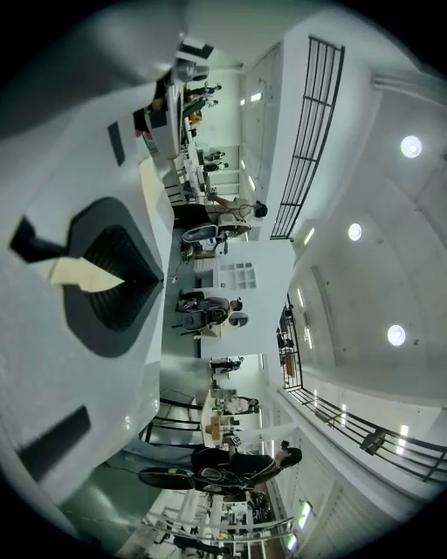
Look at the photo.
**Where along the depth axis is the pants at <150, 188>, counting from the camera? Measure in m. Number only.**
0.49

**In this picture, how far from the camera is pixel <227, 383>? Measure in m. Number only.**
4.82

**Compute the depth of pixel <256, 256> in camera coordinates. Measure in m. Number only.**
4.57

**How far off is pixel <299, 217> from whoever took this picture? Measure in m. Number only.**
4.36

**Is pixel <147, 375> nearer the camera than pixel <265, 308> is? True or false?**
True

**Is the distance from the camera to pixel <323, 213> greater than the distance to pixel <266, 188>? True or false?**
True

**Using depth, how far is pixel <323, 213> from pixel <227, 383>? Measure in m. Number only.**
8.00

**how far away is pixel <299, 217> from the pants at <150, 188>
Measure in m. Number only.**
5.32

